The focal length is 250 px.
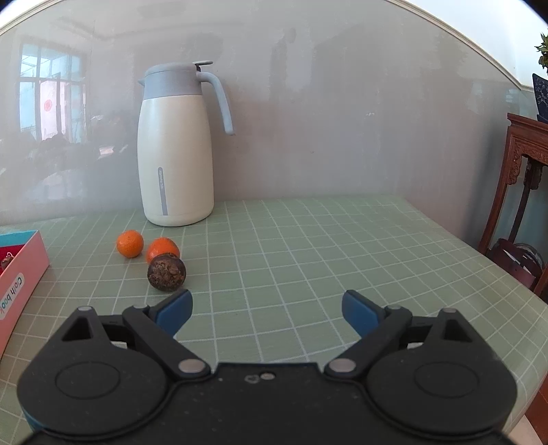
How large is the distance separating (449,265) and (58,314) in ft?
1.75

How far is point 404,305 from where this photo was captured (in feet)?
0.82

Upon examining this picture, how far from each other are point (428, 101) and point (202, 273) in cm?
70.0

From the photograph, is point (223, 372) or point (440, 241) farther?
point (440, 241)

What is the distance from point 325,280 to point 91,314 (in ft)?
0.86

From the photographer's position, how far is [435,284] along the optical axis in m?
0.28

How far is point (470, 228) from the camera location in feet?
2.54

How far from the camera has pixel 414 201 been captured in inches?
25.61

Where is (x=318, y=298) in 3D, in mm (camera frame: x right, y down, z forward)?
(54, 72, 267)

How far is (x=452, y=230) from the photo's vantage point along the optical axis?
747 millimetres

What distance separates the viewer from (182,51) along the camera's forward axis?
1.262 ft

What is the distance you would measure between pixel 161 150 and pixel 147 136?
0.117ft

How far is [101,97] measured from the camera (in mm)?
382

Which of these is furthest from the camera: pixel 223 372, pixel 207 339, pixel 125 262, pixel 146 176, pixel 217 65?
pixel 217 65

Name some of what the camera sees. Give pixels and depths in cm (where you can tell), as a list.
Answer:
- dark brown fruit (167,271): 25.2 cm
- carved stand (524,191)
- white thermos jug (176,147): 35.3 cm

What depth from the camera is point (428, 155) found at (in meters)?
0.60

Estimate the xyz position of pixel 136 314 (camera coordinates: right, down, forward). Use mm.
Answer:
(-47, 29, 80)

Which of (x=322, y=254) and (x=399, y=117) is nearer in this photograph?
(x=322, y=254)
